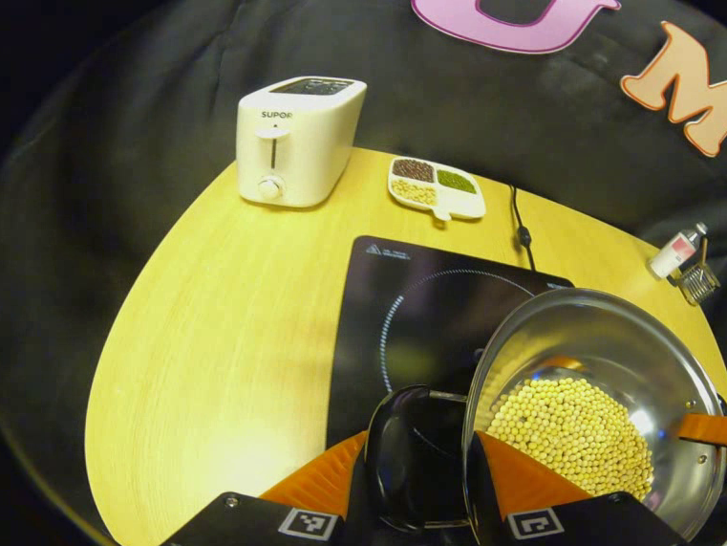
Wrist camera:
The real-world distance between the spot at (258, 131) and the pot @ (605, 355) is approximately 42.0 centimeters.
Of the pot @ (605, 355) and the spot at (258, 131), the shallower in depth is the pot @ (605, 355).
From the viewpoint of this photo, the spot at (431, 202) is 41.9 centimeters away.
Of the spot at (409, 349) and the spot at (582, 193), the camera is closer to the spot at (409, 349).
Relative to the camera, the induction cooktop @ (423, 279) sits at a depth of 26.3 centimeters.
